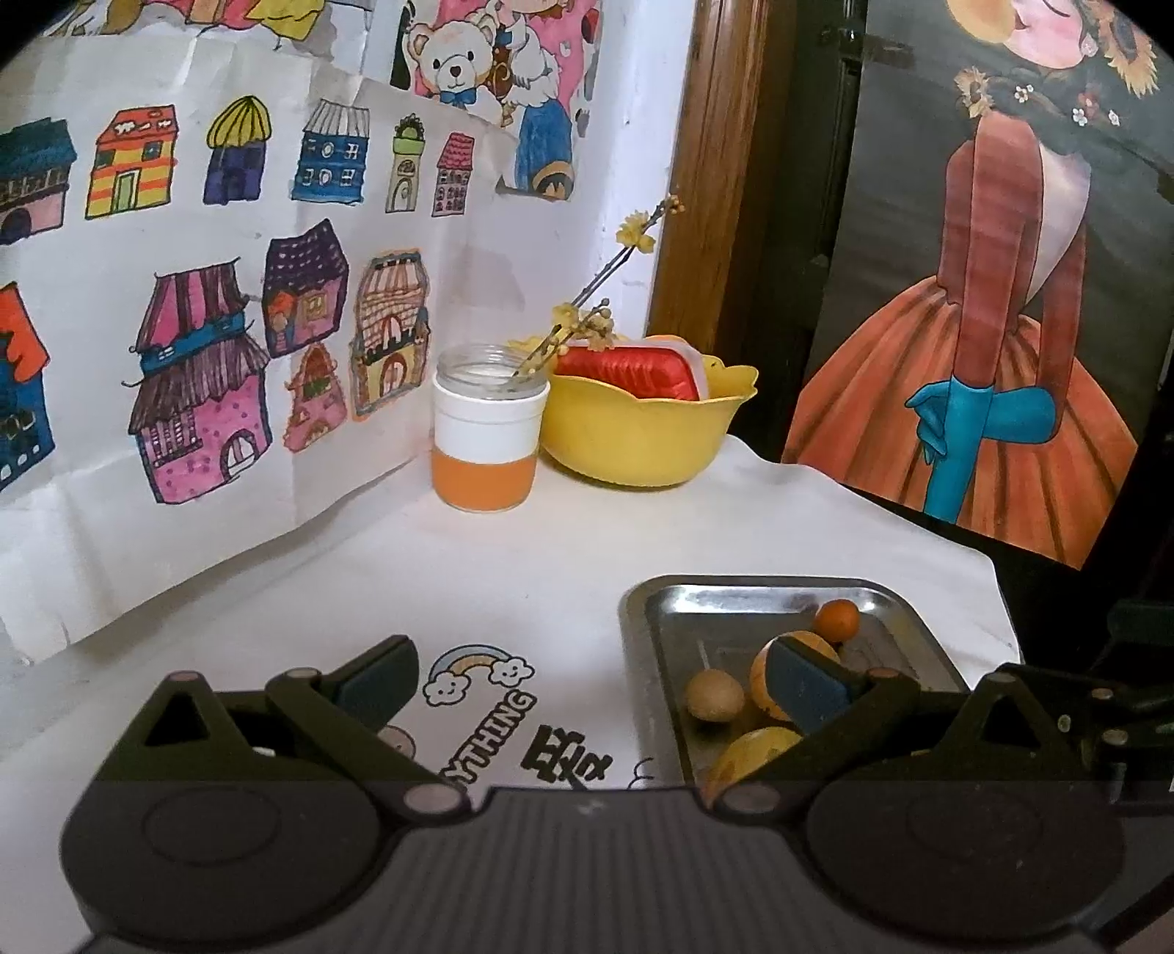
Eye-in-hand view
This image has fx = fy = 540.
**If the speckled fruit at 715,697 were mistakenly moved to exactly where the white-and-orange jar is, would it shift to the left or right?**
left

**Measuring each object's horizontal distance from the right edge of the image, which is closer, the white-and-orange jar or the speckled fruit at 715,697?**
the speckled fruit

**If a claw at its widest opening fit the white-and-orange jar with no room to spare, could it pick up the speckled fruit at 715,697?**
yes

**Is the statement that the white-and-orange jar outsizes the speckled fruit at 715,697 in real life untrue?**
no

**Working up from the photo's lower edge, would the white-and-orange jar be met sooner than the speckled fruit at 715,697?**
no

